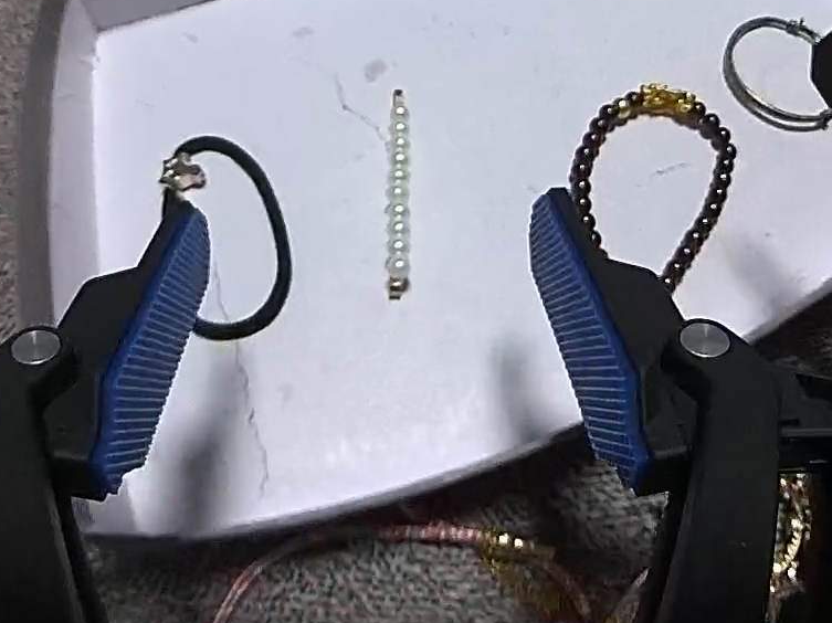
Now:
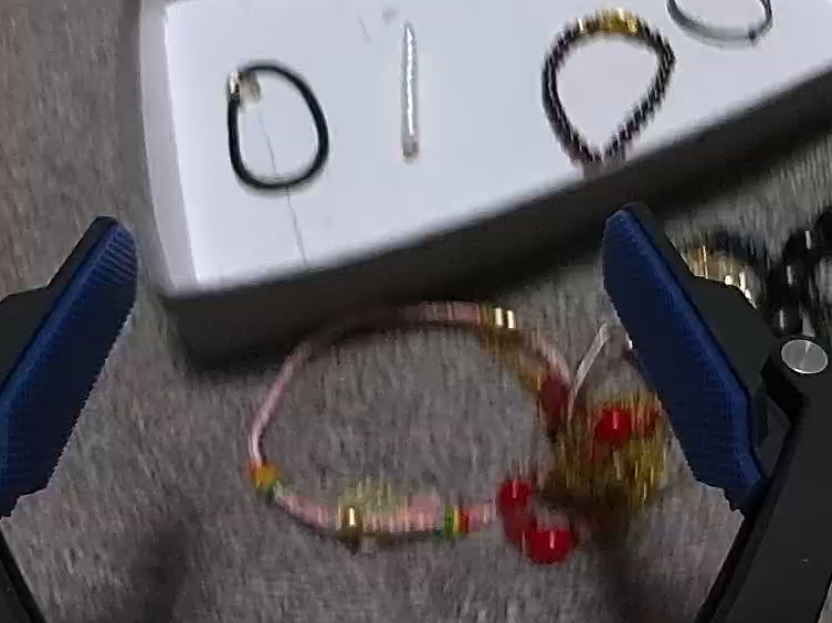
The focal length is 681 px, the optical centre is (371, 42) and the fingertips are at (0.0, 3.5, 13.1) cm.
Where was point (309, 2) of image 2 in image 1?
[276, 46]
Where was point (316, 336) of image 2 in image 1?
[273, 551]
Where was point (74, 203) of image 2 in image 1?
out of view
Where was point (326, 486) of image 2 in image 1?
out of view
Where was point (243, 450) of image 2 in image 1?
out of view
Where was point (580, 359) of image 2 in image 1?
[599, 579]
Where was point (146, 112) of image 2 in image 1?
[56, 205]
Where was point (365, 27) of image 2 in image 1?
[343, 89]
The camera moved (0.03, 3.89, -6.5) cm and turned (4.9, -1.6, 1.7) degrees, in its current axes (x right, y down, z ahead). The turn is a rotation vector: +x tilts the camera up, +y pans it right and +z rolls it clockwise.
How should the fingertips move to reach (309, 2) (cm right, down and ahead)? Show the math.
In image 1: (276, 46)
Lens distortion: small
Without the rotation = (276, 46) rotated by (-4.9, 1.6, -1.7) degrees = (296, 107)
Disparity in y = 107 - 2 = 105 px
Pixels from centre = 107 - 42 = 65 px
Depth = (focal length * move down - pixels from centre * move ahead) / disparity = (681 * 3.89 - 65 * (-6.5)) / 105 = (2649.09 - (-422.5)) / 105 = 3071.59 / 105 = 29.3 cm
Right of the camera = (x - centre x) * depth / focal length = (309 - 371) * 29.3 / 681 = -2.7 cm
Down from the camera = (y - centre y) * depth / focal length = (2 - 42) * 29.3 / 681 = -1.7 cm
Offset = (right, down, depth) - fingertips = (-2.7, -1.7, 29.3) - (0.0, 3.5, 13.1) = (-2.7, -5.2, 16.2) cm
Would the fingertips close on that exact spot? no
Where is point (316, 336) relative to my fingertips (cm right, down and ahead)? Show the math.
In image 1: (273, 551)
Lens distortion: too large to triangulate
Estimated depth: about 16.9 cm
Right of the camera: about -1.5 cm
Down from the camera: about 7.8 cm
Offset = (right, down, depth) - fingertips = (-1.5, 7.8, 16.9) - (0.0, 3.5, 13.1) = (-1.5, 4.3, 3.8) cm
Would the fingertips close on that exact spot? no
